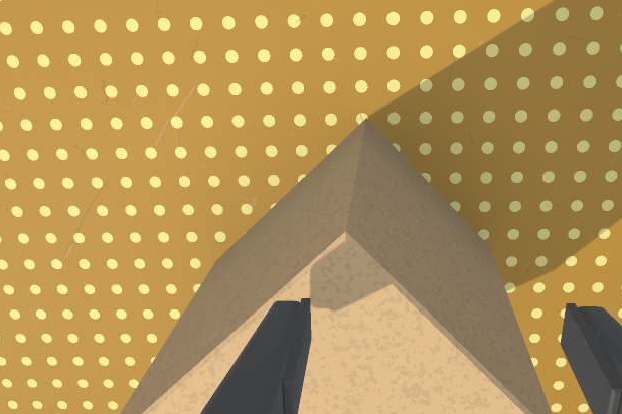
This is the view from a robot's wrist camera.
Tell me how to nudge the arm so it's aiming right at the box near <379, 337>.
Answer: Left 0.009 meters; down 0.006 meters.
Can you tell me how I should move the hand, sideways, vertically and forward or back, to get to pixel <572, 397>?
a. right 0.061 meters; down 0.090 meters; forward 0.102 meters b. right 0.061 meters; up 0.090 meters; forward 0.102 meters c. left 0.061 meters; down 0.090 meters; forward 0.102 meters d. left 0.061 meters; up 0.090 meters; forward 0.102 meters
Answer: a
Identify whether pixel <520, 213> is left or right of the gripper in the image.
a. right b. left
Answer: a
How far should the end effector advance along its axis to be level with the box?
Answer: 0.005 meters.
